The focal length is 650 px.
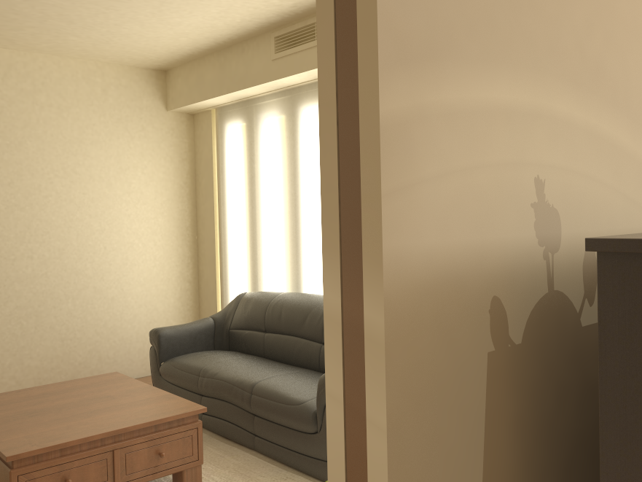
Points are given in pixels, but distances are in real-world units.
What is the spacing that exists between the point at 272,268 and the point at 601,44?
15.3 feet

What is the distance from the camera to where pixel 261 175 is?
5.74 m

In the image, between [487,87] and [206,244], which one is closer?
[487,87]

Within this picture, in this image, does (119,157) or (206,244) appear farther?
(206,244)

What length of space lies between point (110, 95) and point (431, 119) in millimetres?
5729

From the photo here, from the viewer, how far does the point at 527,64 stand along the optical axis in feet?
3.23

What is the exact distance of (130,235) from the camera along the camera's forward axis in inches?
243

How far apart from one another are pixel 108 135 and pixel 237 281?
72.0 inches

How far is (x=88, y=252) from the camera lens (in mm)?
5906

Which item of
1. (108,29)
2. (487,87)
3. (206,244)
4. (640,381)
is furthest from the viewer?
(206,244)

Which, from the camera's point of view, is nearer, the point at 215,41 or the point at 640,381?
the point at 640,381

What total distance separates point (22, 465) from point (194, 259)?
3756 millimetres

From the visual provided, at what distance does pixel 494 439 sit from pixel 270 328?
4.15 m

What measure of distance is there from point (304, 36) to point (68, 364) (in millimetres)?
3546

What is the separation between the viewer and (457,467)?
0.88 m

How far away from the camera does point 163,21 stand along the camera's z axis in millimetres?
4773

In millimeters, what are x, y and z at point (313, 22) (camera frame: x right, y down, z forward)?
(-54, -1594, 4702)

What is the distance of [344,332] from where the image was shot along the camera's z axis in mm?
836

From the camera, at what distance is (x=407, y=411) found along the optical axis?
2.66 ft

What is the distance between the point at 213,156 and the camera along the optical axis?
6365 millimetres

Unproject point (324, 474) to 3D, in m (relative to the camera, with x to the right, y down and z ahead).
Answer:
(0.02, 1.32, 3.69)

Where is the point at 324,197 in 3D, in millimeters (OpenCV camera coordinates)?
(5, -58, 852)

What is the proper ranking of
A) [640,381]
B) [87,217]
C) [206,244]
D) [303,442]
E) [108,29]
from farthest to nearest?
[206,244], [87,217], [108,29], [303,442], [640,381]
